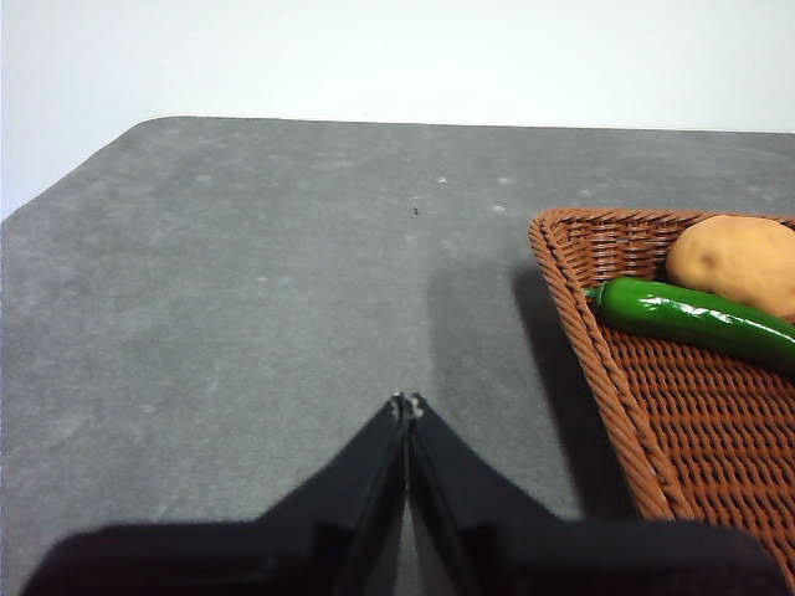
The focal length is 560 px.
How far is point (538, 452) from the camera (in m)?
0.277
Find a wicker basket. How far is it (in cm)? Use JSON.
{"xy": [699, 421], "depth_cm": 28.2}
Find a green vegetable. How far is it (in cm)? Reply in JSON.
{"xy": [655, 309], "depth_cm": 32.5}
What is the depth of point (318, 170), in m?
0.590
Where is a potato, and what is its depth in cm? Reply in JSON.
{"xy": [733, 257], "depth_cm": 31.8}
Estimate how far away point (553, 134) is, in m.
0.729
